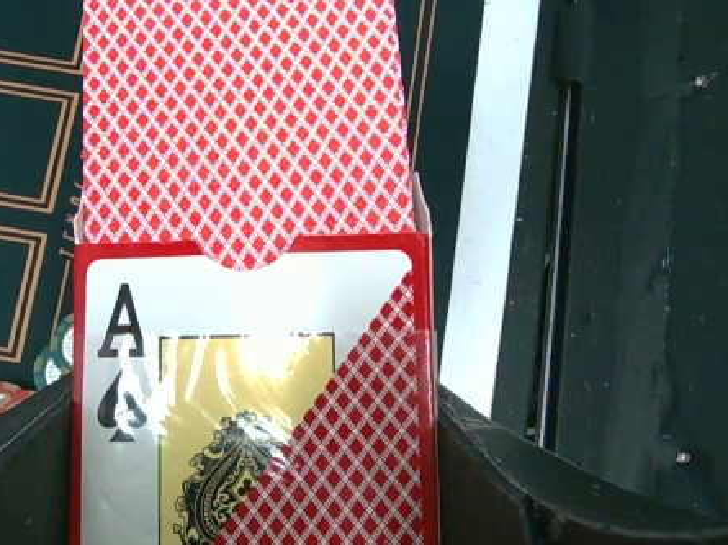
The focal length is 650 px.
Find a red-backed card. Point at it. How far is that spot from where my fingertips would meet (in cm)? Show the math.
Where the fingertips would meet: pixel (257, 380), depth: about 14.9 cm
Red-backed card: pixel (234, 87), depth: about 12.6 cm
Forward = object depth - fingertip depth = 12.6 - 14.9 = -2.3 cm
Right of the fingertips: about -0.4 cm
Down from the fingertips: about -6.0 cm
Total distance = sqrt(forward^2 + right^2 + down^2) = sqrt((-2.3)^2 + (-0.4)^2 + (-6.0)^2) = 6.4 cm
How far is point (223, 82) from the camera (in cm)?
12.6
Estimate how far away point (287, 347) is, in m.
0.113
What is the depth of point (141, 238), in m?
0.118
